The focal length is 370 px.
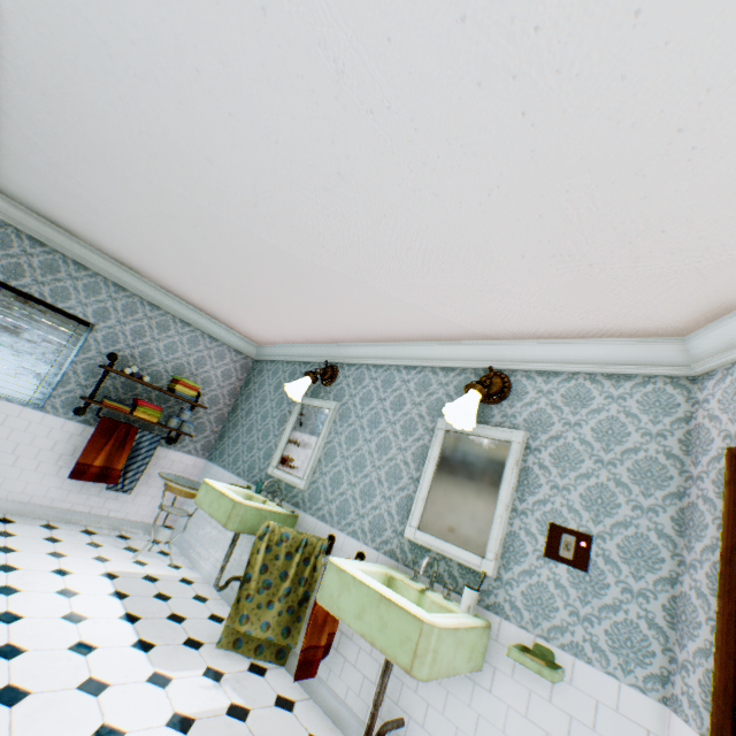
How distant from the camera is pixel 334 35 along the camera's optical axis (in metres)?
1.44

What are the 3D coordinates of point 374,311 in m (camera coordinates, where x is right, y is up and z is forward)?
(0.06, 0.55, 3.55)

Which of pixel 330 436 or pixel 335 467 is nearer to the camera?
pixel 335 467

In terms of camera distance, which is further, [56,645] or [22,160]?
[22,160]

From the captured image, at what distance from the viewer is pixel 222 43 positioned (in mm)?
1625

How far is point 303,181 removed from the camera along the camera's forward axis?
2.25 meters

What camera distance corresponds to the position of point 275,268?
136 inches

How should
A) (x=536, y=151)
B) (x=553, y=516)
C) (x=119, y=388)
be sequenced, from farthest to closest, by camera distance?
(x=119, y=388) → (x=553, y=516) → (x=536, y=151)

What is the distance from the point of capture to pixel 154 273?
472 cm

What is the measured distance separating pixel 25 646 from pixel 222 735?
1393 mm

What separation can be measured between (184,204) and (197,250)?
75 cm

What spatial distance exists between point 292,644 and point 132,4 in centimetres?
426

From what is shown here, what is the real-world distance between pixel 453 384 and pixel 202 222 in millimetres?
2623

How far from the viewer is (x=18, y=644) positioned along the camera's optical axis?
2367mm

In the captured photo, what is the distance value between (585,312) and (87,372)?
5.52 meters

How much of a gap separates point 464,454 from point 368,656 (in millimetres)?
1696

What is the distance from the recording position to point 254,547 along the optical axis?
3303 mm

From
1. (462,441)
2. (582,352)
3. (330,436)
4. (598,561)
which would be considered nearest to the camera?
(598,561)

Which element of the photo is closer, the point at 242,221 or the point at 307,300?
the point at 242,221

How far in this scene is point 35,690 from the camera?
2080mm

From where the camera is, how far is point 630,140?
1424mm

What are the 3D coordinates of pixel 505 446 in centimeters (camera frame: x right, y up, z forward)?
(106, -61, 285)

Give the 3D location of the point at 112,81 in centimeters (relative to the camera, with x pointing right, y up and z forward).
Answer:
(-142, 159, 204)
